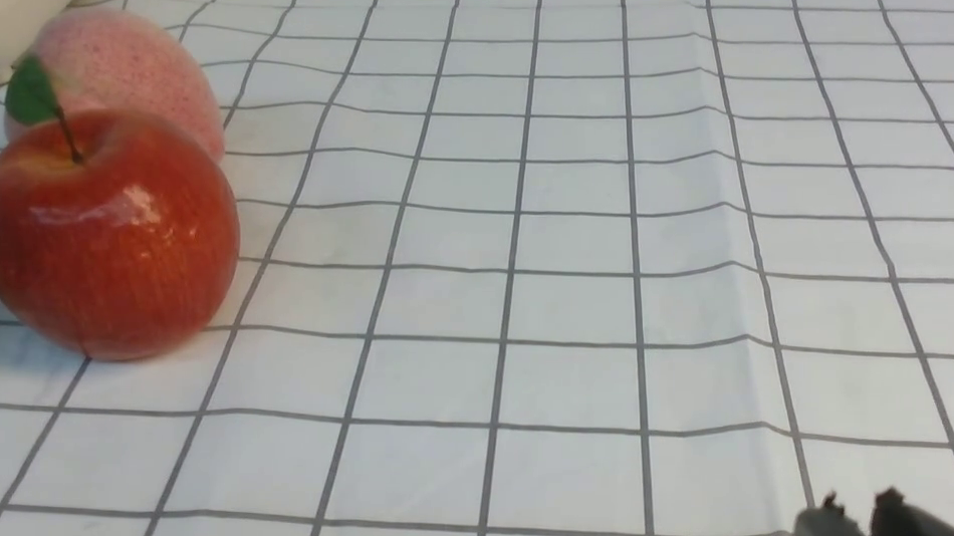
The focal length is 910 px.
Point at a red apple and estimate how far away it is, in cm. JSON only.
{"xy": [104, 214], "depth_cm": 27.1}
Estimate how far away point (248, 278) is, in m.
0.346
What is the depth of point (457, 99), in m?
0.439
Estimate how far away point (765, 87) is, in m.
0.437
